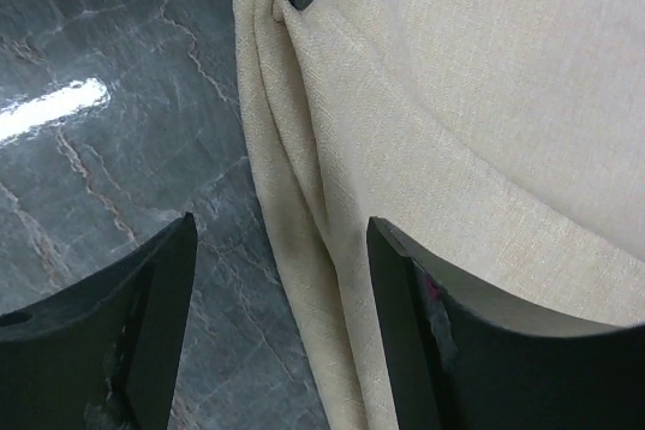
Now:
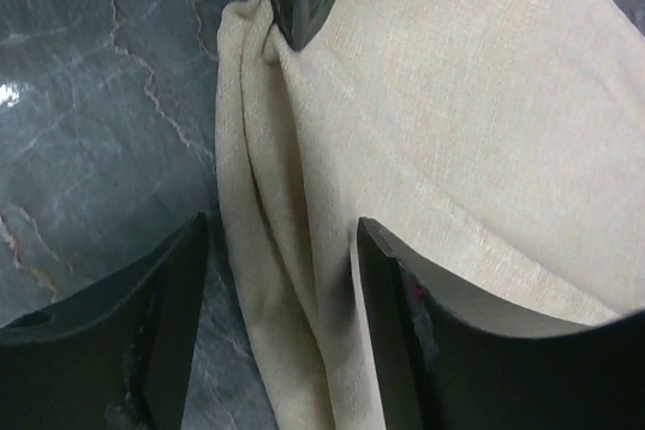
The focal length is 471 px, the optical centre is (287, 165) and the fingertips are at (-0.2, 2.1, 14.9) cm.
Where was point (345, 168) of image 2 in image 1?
[353, 114]
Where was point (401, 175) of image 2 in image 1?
[417, 126]
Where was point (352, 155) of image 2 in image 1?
[361, 103]
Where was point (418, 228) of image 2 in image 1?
[436, 176]
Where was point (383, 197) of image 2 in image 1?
[397, 144]
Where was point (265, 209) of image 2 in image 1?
[286, 148]
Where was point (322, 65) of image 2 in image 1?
[329, 23]
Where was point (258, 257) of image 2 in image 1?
[283, 192]
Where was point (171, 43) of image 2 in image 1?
[210, 15]
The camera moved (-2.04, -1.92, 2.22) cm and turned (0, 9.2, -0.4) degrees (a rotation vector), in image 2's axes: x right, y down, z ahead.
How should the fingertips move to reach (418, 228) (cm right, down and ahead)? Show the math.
Match in image 1: (436, 176)
Lens distortion: small
Without the rotation = (436, 176) rotated by (0, -9.2, 0.4) degrees = (356, 176)
Shift in x = 356 - 418 = -62 px
Pixels from centre = 356 - 287 = 69 px
Depth = (focal length × move right - pixels from centre × move ahead) / shift = (471 × (-2.04) - 69 × 2.22) / (-62) = (-960.84 - 153.18) / (-62) = -1114.02 / (-62) = 18.0 cm
Right of the camera = (x - centre x) × depth / focal length = (418 - 287) × 18.0 / 471 = 5.0 cm
Down from the camera = (y - centre y) × depth / focal length = (228 - 165) × 18.0 / 471 = 2.4 cm
Offset = (right, down, depth) - fingertips = (5.0, 2.4, 18.0) - (-0.2, 2.1, 14.9) = (5.2, 0.3, 3.1) cm
Between the fingers? no
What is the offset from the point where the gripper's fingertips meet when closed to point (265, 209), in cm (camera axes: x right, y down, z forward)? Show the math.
Match in image 1: (286, 148)
Lens distortion: small
Without the rotation = (286, 148) rotated by (0, -9.2, 0.4) degrees = (210, 147)
Shift in y = 147 - 209 = -62 px
Pixels from centre = 147 - 165 = -18 px
Depth = (focal length × move down - pixels from centre × move ahead) / shift = (471 × (-1.92) - (-18) × 2.22) / (-62) = (-904.32 - (-39.96)) / (-62) = -864.36 / (-62) = 13.9 cm
Right of the camera = (x - centre x) × depth / focal length = (265 - 287) × 13.9 / 471 = -0.6 cm
Down from the camera = (y - centre y) × depth / focal length = (209 - 165) × 13.9 / 471 = 1.3 cm
Offset = (right, down, depth) - fingertips = (-0.6, 1.3, 13.9) - (-0.2, 2.1, 14.9) = (-0.4, -0.8, -1.0) cm
Between the fingers? maybe
